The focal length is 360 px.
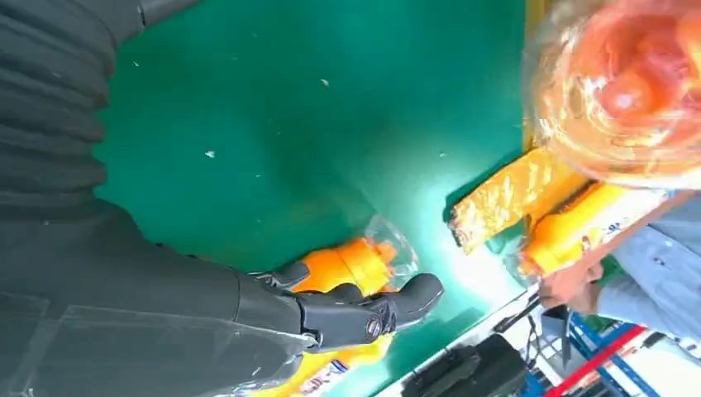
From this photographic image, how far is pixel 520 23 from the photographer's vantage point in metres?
0.278

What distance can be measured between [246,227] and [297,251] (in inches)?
2.45

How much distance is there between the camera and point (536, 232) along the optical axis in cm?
52.5

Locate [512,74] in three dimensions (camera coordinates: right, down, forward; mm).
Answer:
(142, -111, 312)

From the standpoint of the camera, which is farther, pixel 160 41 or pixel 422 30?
pixel 422 30

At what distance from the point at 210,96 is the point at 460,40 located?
0.181m

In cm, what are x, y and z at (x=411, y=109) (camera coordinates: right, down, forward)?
(4.7, -7.3, 28.3)

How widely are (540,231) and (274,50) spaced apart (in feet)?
1.525

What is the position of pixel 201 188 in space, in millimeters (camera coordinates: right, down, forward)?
(-101, -8, 240)

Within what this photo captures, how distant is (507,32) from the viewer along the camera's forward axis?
10.95 inches

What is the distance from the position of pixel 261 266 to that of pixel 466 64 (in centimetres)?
24.1

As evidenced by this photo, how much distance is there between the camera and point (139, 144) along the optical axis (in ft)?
0.664

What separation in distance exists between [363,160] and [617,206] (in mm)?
401

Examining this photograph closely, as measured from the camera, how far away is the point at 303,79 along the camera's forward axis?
0.225 meters

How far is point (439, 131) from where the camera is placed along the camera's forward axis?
1.035 feet

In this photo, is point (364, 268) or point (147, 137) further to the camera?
point (364, 268)

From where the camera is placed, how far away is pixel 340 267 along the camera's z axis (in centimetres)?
30.4

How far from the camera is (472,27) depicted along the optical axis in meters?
0.259

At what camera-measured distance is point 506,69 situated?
30.4cm

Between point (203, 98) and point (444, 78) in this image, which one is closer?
point (203, 98)

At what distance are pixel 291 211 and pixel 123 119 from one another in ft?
0.445
